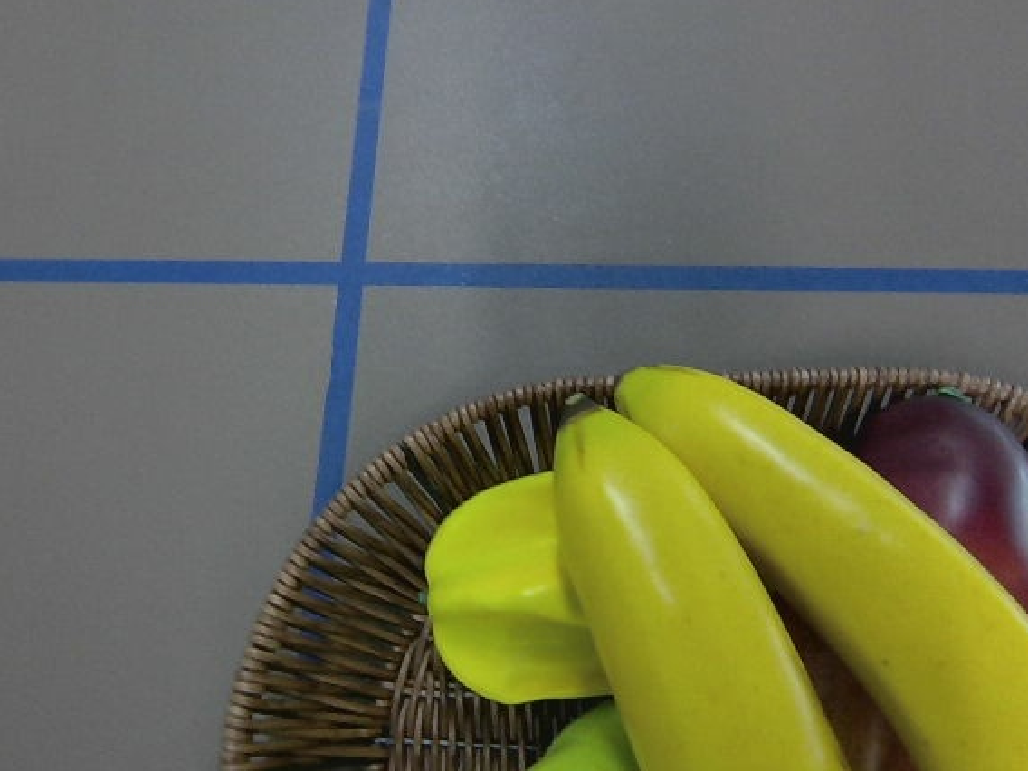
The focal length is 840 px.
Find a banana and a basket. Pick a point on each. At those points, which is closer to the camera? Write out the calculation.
Banana: pixel (956, 665), depth ≈ 16.4 cm
Basket: pixel (350, 710), depth ≈ 27.2 cm
Comparison: 16.4 < 27.2
Answer: banana
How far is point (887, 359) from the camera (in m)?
0.313
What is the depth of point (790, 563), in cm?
18.3
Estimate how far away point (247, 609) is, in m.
0.298
